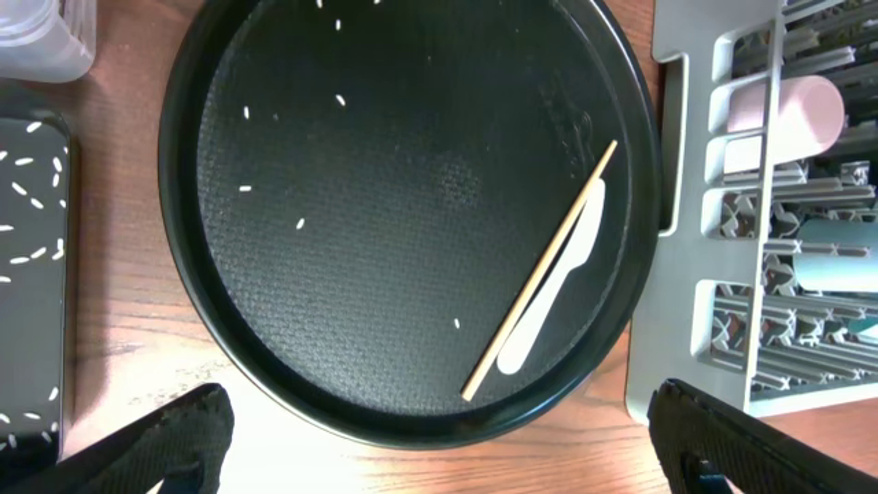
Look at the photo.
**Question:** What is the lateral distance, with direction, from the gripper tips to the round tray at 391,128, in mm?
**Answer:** 33 millimetres left or so.

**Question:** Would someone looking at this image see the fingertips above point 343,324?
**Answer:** No.

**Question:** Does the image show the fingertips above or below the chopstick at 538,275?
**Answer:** The fingertips appear below the chopstick at 538,275 in the image.

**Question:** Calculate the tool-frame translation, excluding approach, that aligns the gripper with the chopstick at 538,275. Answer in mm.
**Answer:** Go 74 millimetres right and 97 millimetres down.

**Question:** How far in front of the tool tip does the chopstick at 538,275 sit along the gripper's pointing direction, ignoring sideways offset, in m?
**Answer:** 0.228 metres forward.

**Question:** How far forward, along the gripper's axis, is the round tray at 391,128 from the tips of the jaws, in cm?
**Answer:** Looks like 22.8 centimetres.

